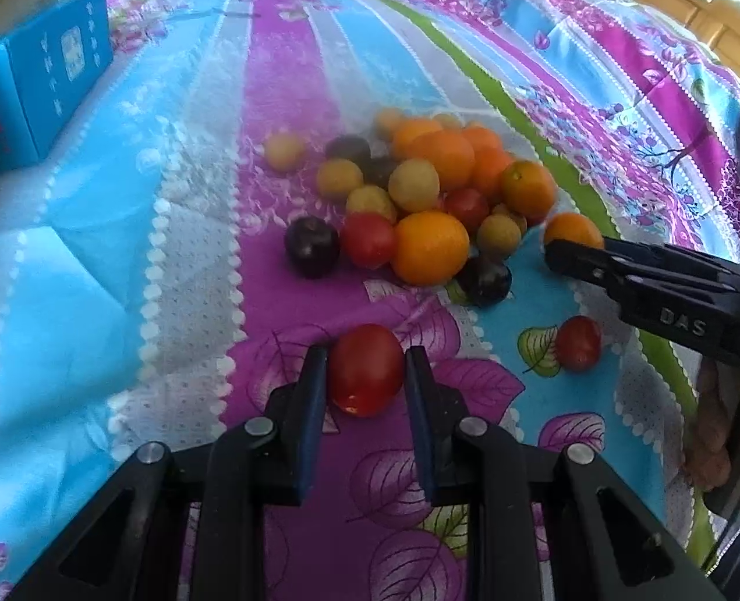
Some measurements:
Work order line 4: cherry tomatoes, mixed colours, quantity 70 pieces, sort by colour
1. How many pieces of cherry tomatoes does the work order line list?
The work order lists 70 pieces.
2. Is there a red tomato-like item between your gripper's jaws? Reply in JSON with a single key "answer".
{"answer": "yes"}
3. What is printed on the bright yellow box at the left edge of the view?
The box is blue, with white markings.
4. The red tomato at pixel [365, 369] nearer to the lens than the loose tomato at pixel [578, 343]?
yep
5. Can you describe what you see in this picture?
A black gripper holds a small red fruit above a colourful striped, leaf-patterned cloth, with a pile of red, orange, yellowish and dark fruits behind it, a blue box to the left and another black tool held by a hand on the right.
